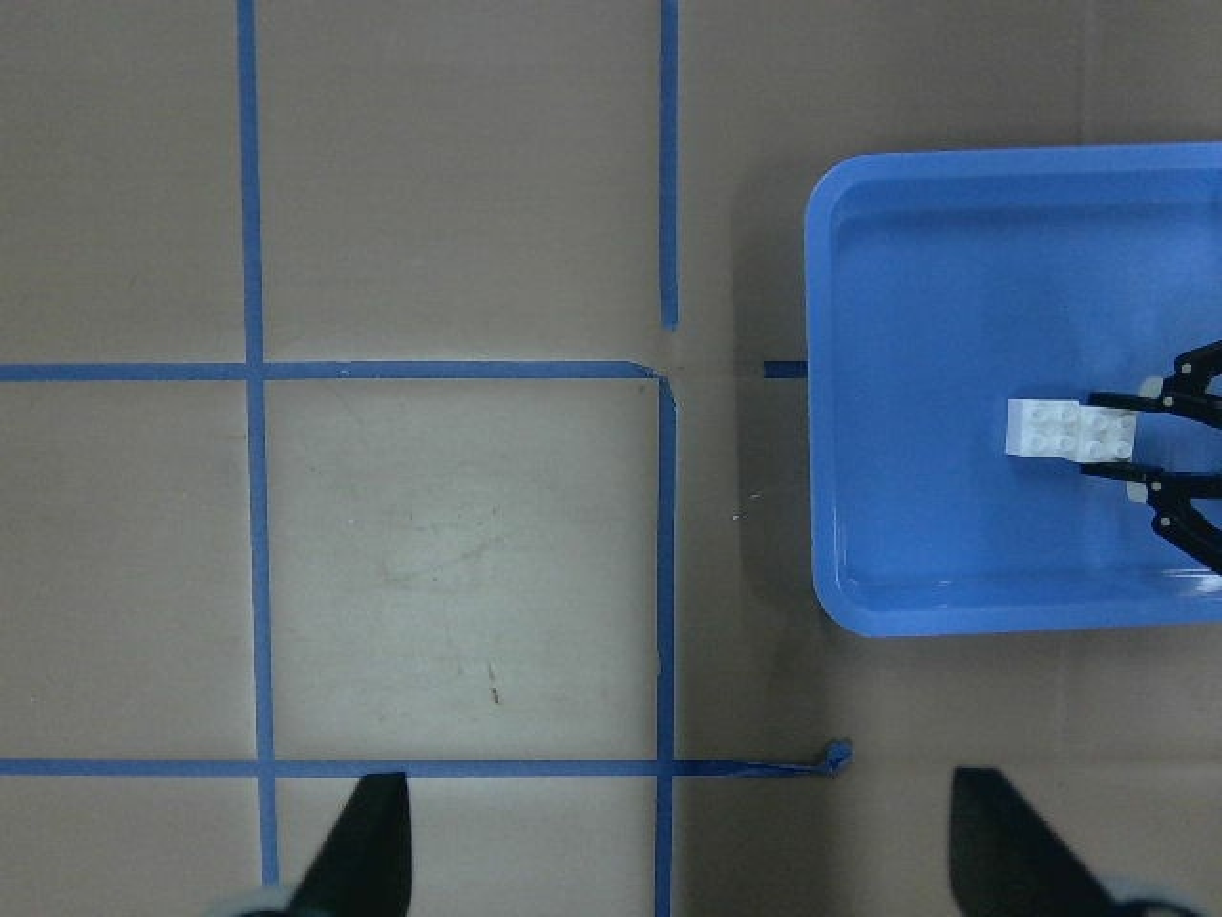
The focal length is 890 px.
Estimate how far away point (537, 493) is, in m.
0.526
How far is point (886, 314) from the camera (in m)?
0.516
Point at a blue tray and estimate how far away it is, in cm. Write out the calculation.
Pixel: (978, 281)
Endpoints: (1012, 152), (1023, 630)
Span in the image = √((1023 - 1012)² + (630 - 152)²) = 478 px
Actual span ≈ 26.4 cm
Depth = focal length · actual span / span in the image = 890 · 26.4 / 478 = 49.2 cm
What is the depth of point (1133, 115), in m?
0.510
